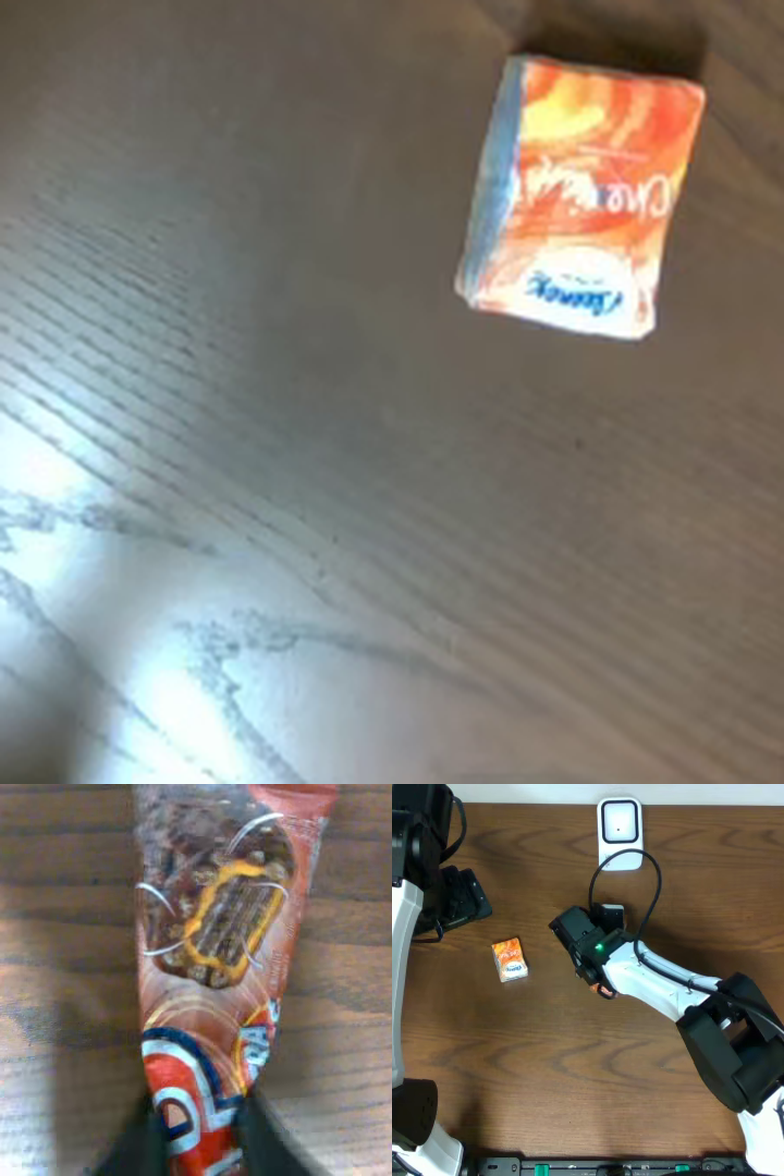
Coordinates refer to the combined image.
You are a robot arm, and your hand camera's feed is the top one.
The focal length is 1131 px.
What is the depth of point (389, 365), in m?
0.362
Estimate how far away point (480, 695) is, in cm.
38.5
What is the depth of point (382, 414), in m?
0.366
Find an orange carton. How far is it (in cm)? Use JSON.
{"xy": [584, 192], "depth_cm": 31.5}
